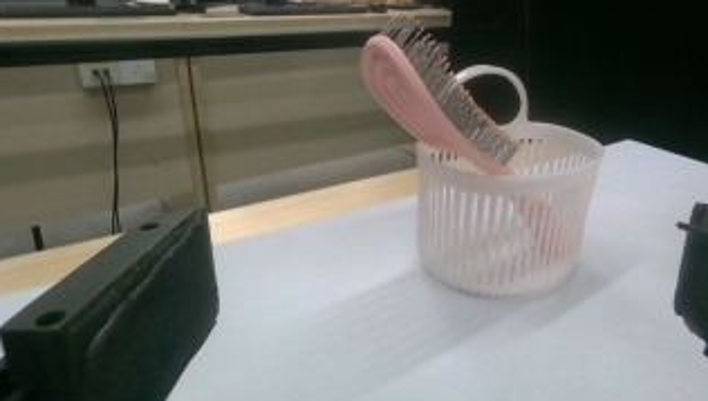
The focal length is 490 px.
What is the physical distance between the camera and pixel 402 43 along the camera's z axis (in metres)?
0.26

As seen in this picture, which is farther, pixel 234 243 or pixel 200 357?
pixel 234 243

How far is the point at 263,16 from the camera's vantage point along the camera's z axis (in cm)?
150.4

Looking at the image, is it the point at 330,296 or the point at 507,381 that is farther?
the point at 330,296

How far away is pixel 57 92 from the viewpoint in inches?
48.19

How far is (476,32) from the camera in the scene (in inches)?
53.95

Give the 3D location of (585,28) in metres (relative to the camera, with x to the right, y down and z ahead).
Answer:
(0.677, -0.504, 1.349)

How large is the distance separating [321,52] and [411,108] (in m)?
1.35

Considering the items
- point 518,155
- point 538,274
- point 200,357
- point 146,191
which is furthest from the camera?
point 146,191

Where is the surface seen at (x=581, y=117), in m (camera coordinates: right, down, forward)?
(0.695, -0.253, 1.421)

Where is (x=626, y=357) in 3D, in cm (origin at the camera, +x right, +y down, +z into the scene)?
(16.0, 9.2, 27.2)

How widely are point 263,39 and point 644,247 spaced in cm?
89.2

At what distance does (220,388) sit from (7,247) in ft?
5.30

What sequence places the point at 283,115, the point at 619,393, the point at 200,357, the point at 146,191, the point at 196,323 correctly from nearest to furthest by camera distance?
the point at 196,323 < the point at 619,393 < the point at 200,357 < the point at 146,191 < the point at 283,115

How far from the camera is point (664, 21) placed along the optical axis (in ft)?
3.74

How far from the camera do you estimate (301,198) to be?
0.52 m

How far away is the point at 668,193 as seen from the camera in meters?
0.48

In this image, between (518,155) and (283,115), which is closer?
(518,155)

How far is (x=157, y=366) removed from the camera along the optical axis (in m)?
0.07

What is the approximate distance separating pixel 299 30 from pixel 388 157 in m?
1.00

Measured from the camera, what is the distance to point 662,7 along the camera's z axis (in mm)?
1138

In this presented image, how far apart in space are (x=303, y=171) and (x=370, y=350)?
1632 millimetres

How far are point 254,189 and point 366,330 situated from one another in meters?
1.56
